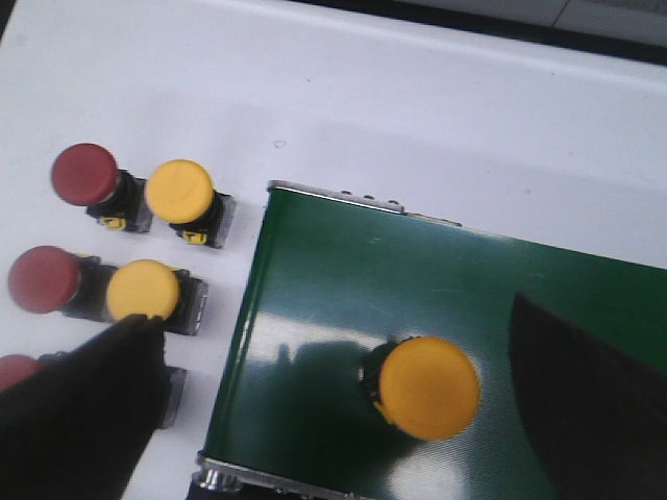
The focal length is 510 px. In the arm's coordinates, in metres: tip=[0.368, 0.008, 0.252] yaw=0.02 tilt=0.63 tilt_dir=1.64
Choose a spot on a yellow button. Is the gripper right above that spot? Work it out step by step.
Yellow button: at (429, 384)
Spot straight below the gripper: (334, 374)
Gap right in the image ≈ 0.035 m
Gap up in the image ≈ -0.003 m
Image right, in the arm's axes = (cos(yaw), sin(yaw)) = (cos(0.02), sin(0.02)) = (1.000, 0.020)
Image up, in the arm's axes = (-sin(yaw), cos(yaw)) = (-0.020, 1.000)
Move = gap right * image right + gap up * image up = 0.035 * (1.000, 0.020) + (-0.003) * (-0.020, 1.000) = (0.035, -0.002) m
Target = tip + move = (0.368, 0.008) + (0.035, -0.002) = (0.403, 0.006) m
Distance to move = sqrt(0.035^2 + (-0.002)^2) = 0.035 m
Lined up (within 0.02 m)? 0.035 >= 0.02, so no
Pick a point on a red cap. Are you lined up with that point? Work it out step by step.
Red cap: at (17, 367)
Spot straight below the gripper: (334, 374)
Gap right in the image ≈ -0.134 m
Gap up in the image ≈ 0.001 m
Image right, in the arm's axes = (cos(yaw), sin(yaw)) = (cos(0.02), sin(0.02)) = (1.000, 0.020)
Image up, in the arm's axes = (-sin(yaw), cos(yaw)) = (-0.020, 1.000)
Move = gap right * image right + gap up * image up = -0.134 * (1.000, 0.020) + 0.001 * (-0.020, 1.000) = (-0.134, -0.002) m
Target = tip + move = (0.368, 0.008) + (-0.134, -0.002) = (0.234, 0.006) m
Distance to move = sqrt((-0.134)^2 + (-0.002)^2) = 0.134 m
Lined up (within 0.02 m)? 0.134 >= 0.02, so no
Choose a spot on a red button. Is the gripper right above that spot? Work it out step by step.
Red button: at (84, 172)
Spot straight below the gripper: (334, 374)
Gap right in the image ≈ -0.145 m
Gap up in the image ≈ 0.108 m
Image right, in the arm's axes = (cos(yaw), sin(yaw)) = (cos(0.02), sin(0.02)) = (1.000, 0.020)
Image up, in the arm's axes = (-sin(yaw), cos(yaw)) = (-0.020, 1.000)
Move = gap right * image right + gap up * image up = -0.145 * (1.000, 0.020) + 0.108 * (-0.020, 1.000) = (-0.147, 0.105) m
Target = tip + move = (0.368, 0.008) + (-0.147, 0.105) = (0.221, 0.113) m
Distance to move = sqrt((-0.147)^2 + 0.105^2) = 0.181 m
Lined up (within 0.02 m)? 0.181 >= 0.02, so no
